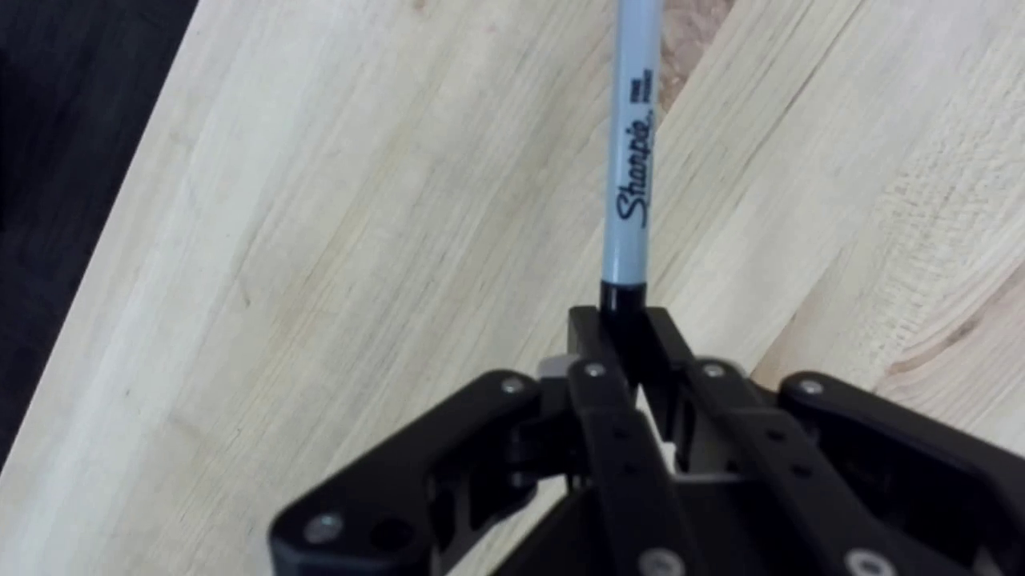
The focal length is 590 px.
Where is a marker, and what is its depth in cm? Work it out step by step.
Location: (621, 209)
Edge pixels: (609, 156), (652, 158)
Apparent size = √((652 − 609)² + (158 − 156)²) = 43 px
Physical size ≈ 1.1 cm
Distance = focal length × physical size / apparent size = 590 × 1.1 / 43 = 15.1 cm
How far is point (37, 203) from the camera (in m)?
1.189
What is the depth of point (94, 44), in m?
1.091
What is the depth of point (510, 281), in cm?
25.0
